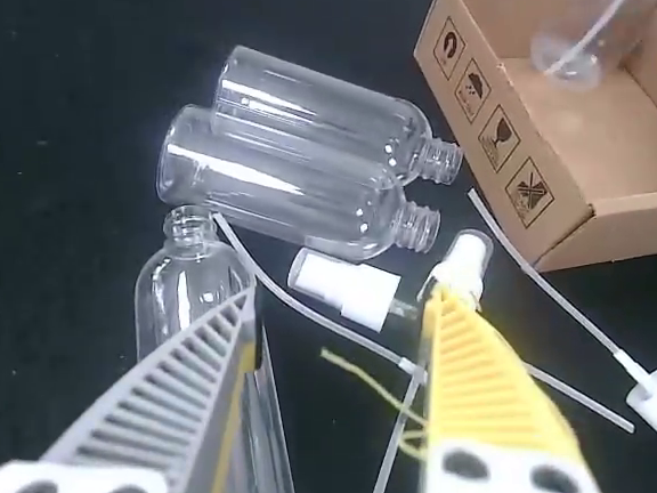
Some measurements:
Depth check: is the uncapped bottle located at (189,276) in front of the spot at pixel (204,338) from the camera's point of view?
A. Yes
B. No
B
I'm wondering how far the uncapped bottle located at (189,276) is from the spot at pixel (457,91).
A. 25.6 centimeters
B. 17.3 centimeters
B
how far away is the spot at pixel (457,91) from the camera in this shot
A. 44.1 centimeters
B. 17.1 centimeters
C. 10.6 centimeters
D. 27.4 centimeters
D
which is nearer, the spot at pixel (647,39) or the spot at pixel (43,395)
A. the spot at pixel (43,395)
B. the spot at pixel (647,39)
A
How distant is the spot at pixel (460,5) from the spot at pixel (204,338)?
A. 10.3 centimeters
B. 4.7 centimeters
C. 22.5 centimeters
C
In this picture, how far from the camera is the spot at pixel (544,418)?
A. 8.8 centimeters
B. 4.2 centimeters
A
